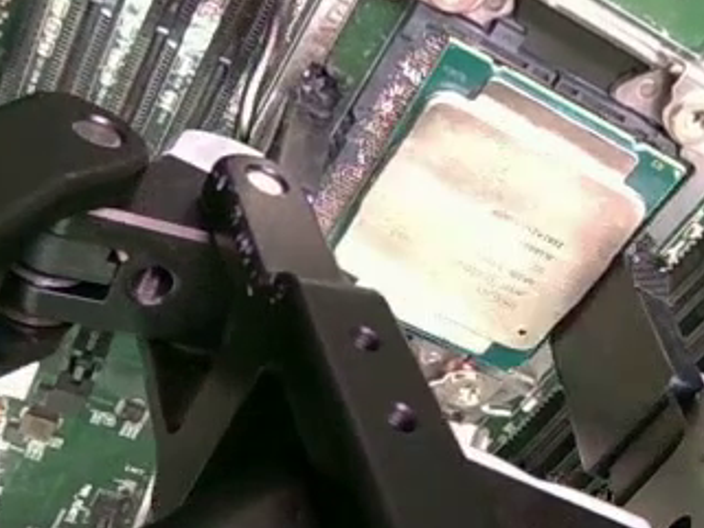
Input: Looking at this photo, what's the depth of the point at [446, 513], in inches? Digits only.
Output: 2.8
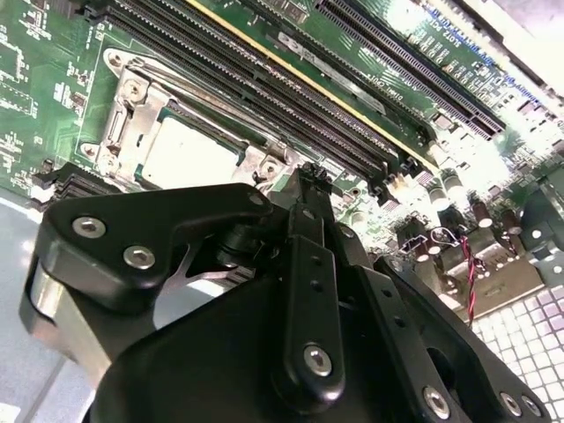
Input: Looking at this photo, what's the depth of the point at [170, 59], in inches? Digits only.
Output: 5.6
